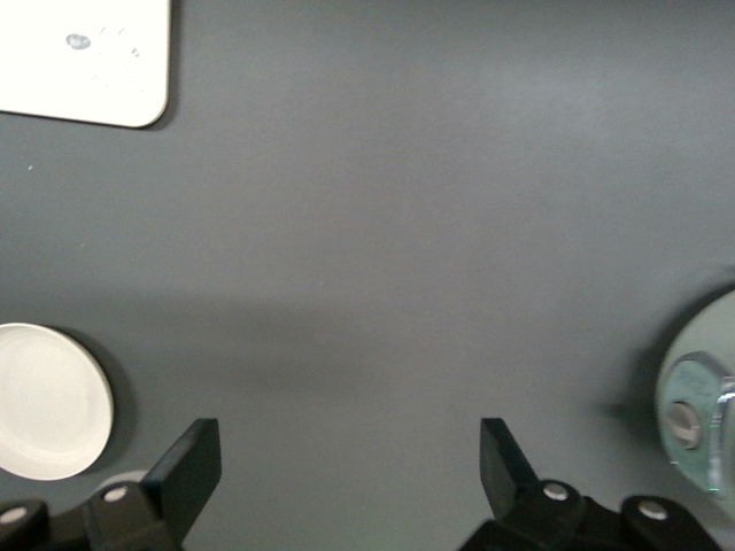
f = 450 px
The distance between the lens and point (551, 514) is 9.7 cm.
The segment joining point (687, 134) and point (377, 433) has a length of 44.6 cm.
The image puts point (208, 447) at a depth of 14.4 cm.
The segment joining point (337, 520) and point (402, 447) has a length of 13.1 cm.
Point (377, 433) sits 51.6 cm from the camera.
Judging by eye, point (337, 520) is 54.4 cm from the camera.
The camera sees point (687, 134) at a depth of 42.5 cm.
